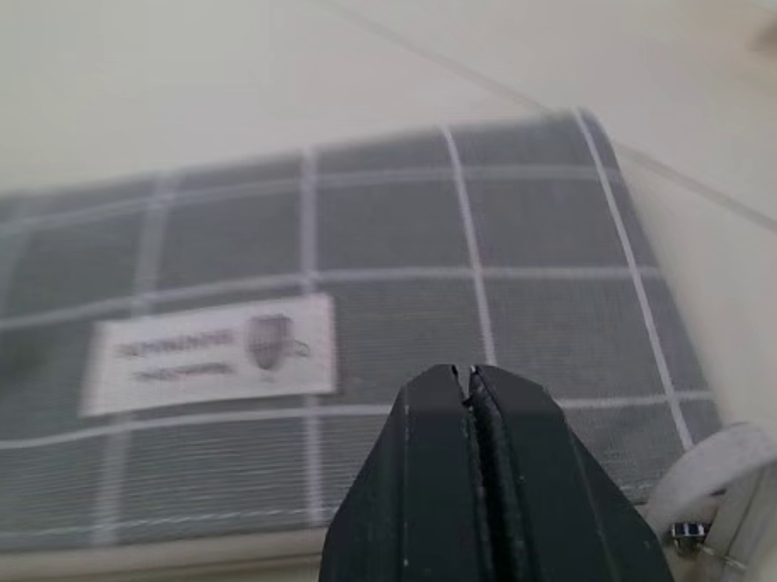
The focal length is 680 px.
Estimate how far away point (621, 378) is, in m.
0.145
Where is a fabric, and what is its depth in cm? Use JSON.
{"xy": [489, 244], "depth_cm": 17.0}
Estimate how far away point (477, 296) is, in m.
0.161
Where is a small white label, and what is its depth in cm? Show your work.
Location: (270, 349)
Opposite edges: (90, 366), (332, 342)
Size in the image = √((332 − 90)² + (366 − 342)²) = 243 px
Physical size ≈ 6.1 cm
Depth = focal length × physical size ÷ size in the image = 680 × 6.1 ÷ 243 = 17.1 cm
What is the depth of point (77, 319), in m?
0.179
